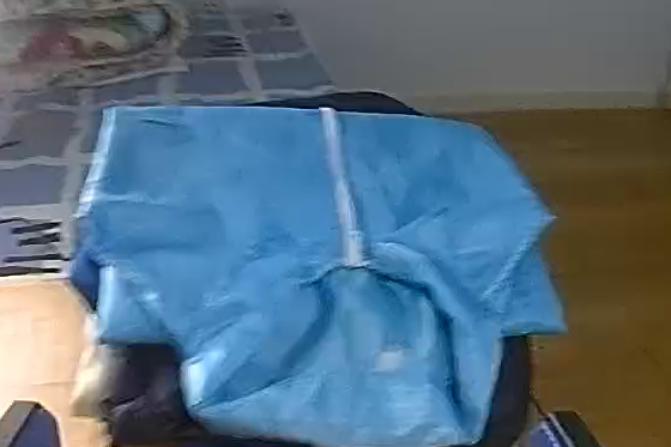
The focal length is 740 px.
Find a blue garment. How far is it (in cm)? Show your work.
Pixel: (337, 275)
Endpoints: (100, 273), (552, 286)
Size in the image = sqrt((552 - 100)**2 + (286 - 273)**2) = 452 px
Real size ~ 33.8 cm
Distance from the camera = focal length * real size / size in the image = 740 * 33.8 / 452 = 55.3 cm
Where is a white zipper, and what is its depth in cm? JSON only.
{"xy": [330, 122], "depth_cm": 64.6}
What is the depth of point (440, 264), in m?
0.519
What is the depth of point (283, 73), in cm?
126.6
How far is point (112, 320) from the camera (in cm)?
50.5
